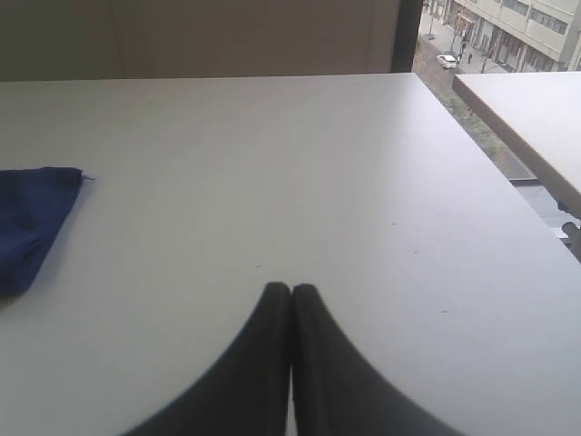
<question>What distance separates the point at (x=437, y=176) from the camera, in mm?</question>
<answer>Approximately 474 mm</answer>
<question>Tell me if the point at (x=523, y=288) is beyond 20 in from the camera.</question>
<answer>No</answer>
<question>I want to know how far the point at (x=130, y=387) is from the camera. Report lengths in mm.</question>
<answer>Approximately 274 mm</answer>
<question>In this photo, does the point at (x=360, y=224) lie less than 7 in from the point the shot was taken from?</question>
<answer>No</answer>
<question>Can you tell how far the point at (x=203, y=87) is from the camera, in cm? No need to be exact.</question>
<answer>Approximately 69 cm</answer>
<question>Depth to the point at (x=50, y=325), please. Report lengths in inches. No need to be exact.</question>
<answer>Approximately 12 in</answer>
